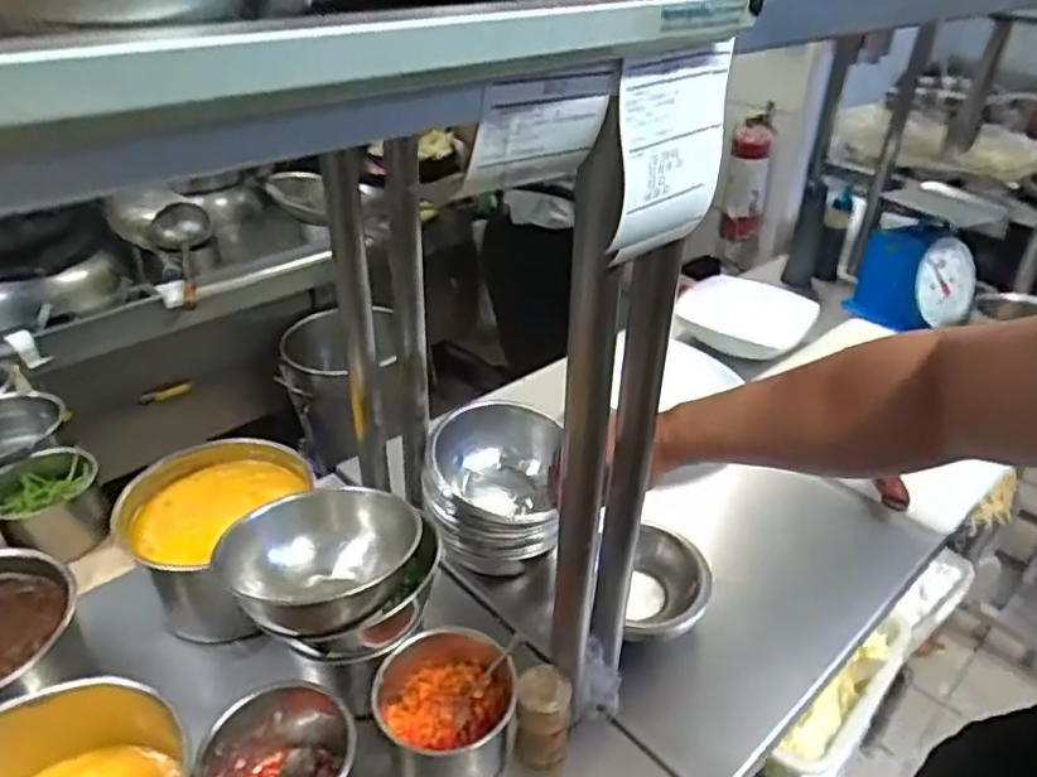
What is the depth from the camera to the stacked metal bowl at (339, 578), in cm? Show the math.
Edge pixels: (211, 565), (435, 565)
Physical size parallel to the image plane ≈ 19.9 cm
Size in pixels = 435 - 211 = 224 px
Focal length ≈ 730 px
Distance from the camera = focal length * physical size / size in pixels = 730 * 19.9 / 224 = 64.9 cm
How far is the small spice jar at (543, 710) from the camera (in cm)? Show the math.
Edge pixels: (545, 664), (543, 769)
Physical size parallel to the image plane ≈ 9.1 cm
Size in pixels = sqrt((545 - 543)^2 + (769 - 664)^2) = 105 px
Distance from the camera = focal length * physical size / size in pixels = 730 * 9.1 / 105 = 63.3 cm
